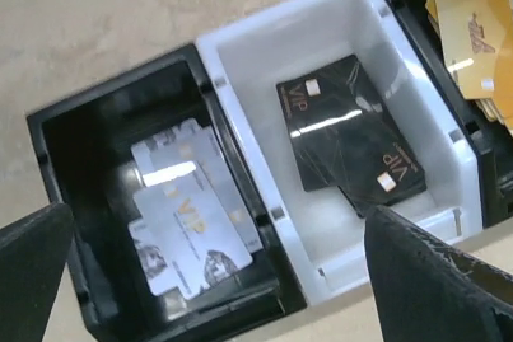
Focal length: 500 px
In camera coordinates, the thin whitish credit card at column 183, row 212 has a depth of 35.6 cm.
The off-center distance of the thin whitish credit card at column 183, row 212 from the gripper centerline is 3.5 cm to the left.
